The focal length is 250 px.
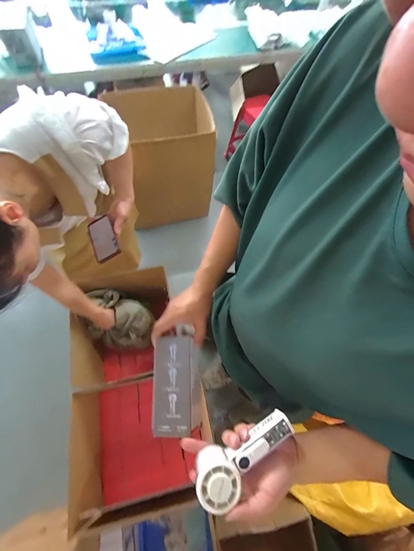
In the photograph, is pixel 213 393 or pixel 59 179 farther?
pixel 213 393

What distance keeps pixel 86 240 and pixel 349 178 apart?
1.034 meters

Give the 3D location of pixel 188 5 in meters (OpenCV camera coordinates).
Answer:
(-0.129, -1.911, 1.714)

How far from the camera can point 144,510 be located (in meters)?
0.700

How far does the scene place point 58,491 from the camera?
1.307 metres

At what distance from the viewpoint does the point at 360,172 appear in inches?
8.32

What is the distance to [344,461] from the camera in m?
0.340

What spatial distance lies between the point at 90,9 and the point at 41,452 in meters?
2.669

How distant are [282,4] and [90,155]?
2240mm

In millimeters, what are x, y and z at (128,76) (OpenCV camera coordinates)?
(-440, -1115, 1358)

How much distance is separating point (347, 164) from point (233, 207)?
10.45 inches

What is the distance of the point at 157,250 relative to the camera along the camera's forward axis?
4.856 feet

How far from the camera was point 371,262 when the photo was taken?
211 millimetres

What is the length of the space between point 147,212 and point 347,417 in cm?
126.5

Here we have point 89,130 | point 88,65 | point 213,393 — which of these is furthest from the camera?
point 88,65

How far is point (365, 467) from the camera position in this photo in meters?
0.335

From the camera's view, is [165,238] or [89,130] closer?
[89,130]

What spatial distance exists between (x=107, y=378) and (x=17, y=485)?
79.1cm

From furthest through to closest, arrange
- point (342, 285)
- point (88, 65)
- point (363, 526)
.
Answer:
point (88, 65), point (363, 526), point (342, 285)

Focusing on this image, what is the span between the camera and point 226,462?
33.7cm

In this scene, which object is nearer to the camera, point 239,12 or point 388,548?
point 388,548

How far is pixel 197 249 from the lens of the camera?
1.599m

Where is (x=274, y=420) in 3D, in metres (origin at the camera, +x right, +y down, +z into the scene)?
(0.100, 0.216, 0.370)
